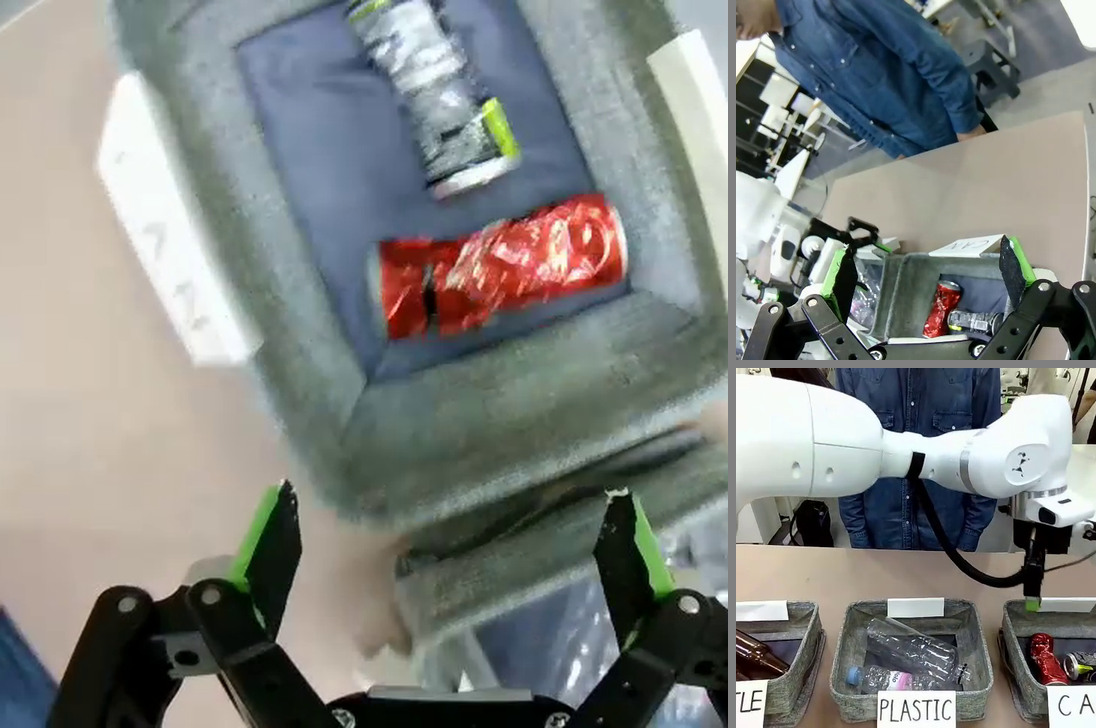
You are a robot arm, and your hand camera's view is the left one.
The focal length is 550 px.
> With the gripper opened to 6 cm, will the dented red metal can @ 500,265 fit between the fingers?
Yes.
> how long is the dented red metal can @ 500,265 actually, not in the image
About 12.2 cm.
